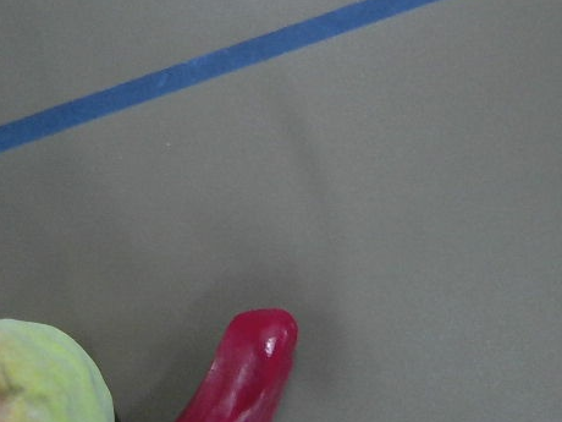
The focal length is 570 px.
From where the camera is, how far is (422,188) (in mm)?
225

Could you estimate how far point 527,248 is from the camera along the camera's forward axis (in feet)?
0.734

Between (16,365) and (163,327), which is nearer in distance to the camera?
(16,365)

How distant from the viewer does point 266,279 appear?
223 mm

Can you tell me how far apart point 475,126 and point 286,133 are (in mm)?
76

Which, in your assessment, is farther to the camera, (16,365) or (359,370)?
(359,370)

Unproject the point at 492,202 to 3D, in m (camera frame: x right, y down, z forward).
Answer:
(0.084, -0.003, 0.225)

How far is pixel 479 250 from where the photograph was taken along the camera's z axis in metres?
0.224

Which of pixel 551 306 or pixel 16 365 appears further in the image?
pixel 551 306

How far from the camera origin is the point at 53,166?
0.735 ft

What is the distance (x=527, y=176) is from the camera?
0.225 metres

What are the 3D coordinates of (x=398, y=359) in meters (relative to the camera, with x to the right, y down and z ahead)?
(0.046, 0.058, 0.221)

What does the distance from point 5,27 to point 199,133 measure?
0.088 meters

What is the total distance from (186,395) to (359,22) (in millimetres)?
162

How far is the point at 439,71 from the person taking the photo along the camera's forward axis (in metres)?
0.227

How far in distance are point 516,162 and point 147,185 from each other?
147 millimetres

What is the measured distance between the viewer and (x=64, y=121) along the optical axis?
0.225 m

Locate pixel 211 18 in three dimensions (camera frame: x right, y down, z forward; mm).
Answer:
(-28, -77, 227)

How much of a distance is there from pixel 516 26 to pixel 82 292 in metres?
0.203

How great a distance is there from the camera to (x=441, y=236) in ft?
0.734
